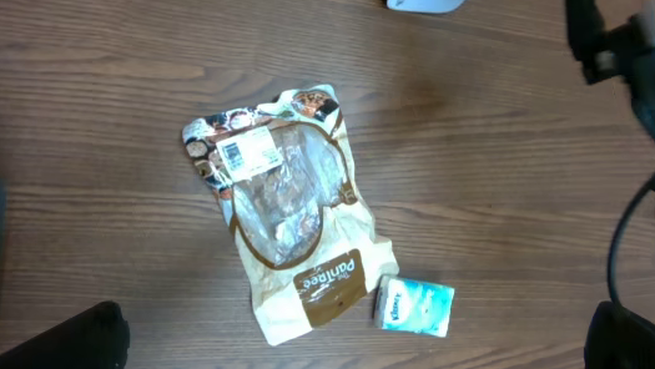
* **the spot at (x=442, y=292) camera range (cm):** 41.4
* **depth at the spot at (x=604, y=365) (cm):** 8.4
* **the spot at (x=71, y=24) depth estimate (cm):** 36.0
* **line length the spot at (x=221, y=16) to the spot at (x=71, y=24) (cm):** 13.1
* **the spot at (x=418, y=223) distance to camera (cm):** 44.5
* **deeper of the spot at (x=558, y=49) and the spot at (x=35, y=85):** spot at (x=558, y=49)
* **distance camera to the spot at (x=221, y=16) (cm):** 39.5
